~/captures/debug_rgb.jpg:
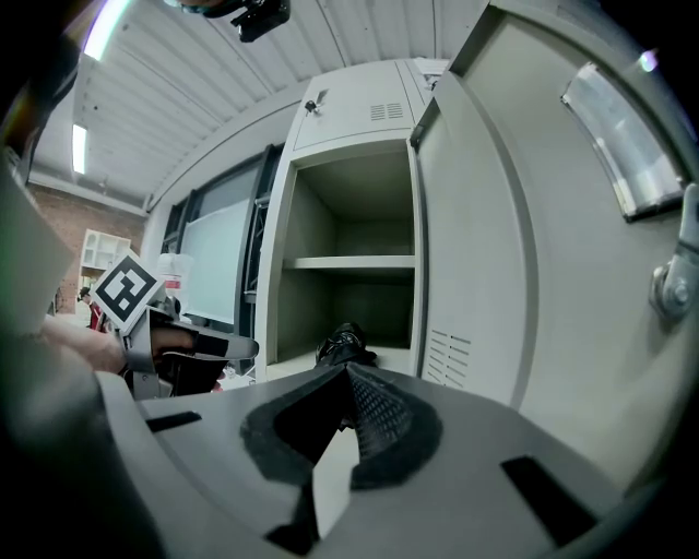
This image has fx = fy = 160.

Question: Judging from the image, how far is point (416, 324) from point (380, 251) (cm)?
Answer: 43.3

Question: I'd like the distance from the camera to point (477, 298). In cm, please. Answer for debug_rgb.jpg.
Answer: 11.8

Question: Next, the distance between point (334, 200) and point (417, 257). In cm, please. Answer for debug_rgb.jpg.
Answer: 35.7

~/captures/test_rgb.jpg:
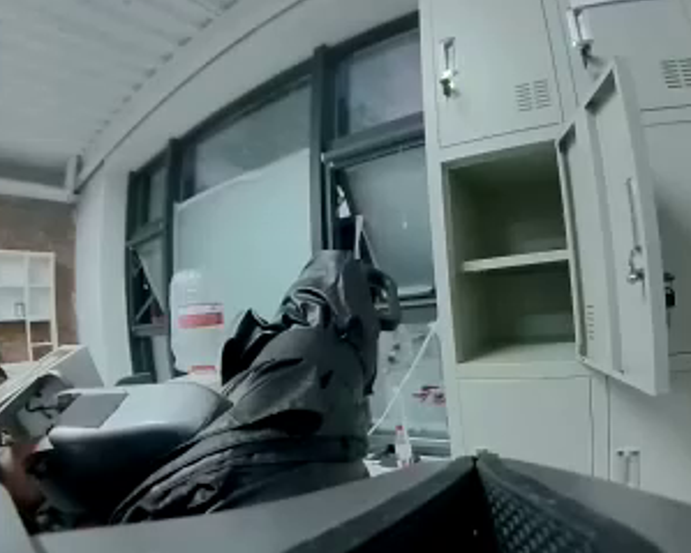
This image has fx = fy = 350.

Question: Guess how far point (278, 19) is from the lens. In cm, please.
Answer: 190.4

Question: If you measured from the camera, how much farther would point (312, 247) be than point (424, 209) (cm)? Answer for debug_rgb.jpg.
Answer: 22.4

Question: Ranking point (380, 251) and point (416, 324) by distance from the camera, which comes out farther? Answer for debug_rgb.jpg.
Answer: point (380, 251)

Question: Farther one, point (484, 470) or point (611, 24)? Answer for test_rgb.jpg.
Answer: point (611, 24)

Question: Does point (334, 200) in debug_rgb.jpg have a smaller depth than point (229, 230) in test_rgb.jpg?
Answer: Yes

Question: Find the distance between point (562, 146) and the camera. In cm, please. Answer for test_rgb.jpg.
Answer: 51.8

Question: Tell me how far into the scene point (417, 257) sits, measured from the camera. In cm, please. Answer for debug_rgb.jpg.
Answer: 21.3

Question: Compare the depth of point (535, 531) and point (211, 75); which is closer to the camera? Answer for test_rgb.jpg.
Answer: point (535, 531)

